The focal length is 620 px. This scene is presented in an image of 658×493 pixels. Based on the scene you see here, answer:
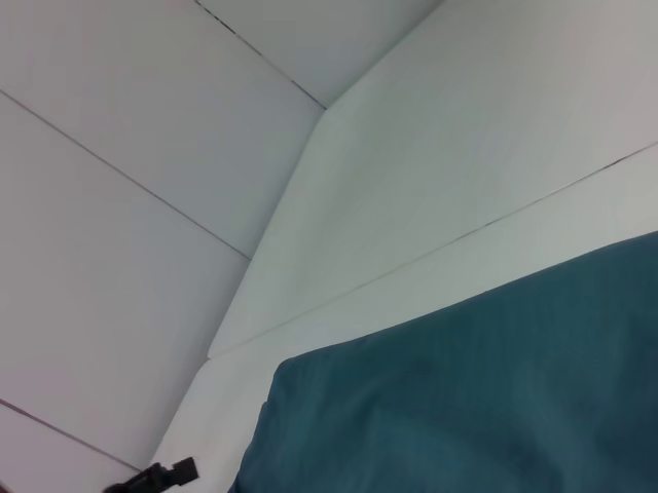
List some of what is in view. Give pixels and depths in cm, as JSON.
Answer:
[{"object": "shirt", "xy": [495, 390], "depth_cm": 38.1}]

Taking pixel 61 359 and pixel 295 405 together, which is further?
pixel 61 359

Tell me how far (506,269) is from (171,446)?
58.3cm

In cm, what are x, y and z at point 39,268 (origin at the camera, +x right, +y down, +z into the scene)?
(-42.3, 2.7, 90.1)

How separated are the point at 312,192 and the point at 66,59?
1.469ft

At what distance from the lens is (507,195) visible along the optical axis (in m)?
0.51

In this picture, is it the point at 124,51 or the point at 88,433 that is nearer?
the point at 88,433

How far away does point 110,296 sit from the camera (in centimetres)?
94.5

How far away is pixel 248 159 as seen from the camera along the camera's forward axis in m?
1.15

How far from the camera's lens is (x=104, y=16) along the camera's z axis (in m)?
1.06

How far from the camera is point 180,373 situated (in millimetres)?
964

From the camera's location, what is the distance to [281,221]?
1.06m

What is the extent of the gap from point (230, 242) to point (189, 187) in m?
0.12

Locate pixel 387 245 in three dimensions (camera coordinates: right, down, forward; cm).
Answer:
(5.4, -0.4, 64.2)

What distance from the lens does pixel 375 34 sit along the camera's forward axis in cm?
110.8

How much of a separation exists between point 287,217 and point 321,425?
1.859 ft

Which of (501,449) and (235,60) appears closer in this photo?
(501,449)

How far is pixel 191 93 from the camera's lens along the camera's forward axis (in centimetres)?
111.8
